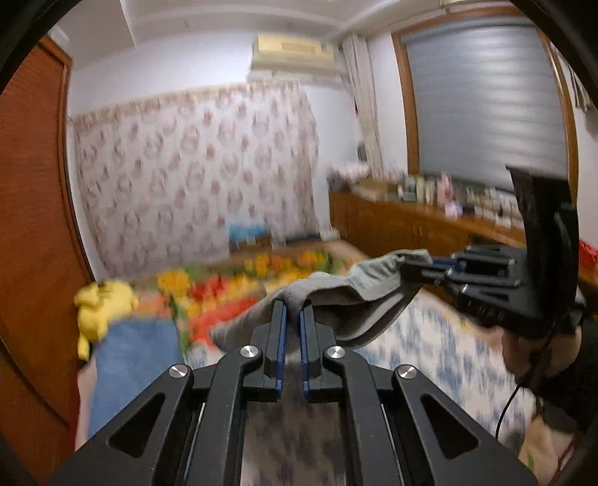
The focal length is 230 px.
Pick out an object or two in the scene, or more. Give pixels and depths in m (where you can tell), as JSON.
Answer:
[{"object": "shuttered window", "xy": [486, 105]}, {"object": "yellow plush toy", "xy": [103, 305], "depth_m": 0.689}, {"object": "grey pants", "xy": [336, 299], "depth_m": 0.135}]

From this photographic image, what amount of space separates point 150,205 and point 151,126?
69.3 centimetres

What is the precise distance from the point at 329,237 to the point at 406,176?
3.157 ft

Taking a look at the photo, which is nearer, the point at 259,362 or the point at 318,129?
the point at 259,362

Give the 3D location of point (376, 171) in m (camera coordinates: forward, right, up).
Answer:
(1.964, 0.780, 0.748)

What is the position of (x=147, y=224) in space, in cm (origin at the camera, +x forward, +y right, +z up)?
(170.7, -125.6, 23.7)

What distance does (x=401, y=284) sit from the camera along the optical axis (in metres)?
0.168

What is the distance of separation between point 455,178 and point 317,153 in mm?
1303

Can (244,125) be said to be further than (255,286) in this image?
Yes

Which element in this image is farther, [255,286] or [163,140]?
[163,140]

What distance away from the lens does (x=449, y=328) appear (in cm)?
38.8

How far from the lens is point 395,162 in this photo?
6.165 ft

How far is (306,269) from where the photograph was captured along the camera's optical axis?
1.256 meters

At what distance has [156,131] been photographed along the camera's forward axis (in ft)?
4.891

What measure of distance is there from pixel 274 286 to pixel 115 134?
6.006ft

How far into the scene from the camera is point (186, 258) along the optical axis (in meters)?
1.940

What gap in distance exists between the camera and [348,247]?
153.1 centimetres

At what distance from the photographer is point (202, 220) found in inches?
74.89
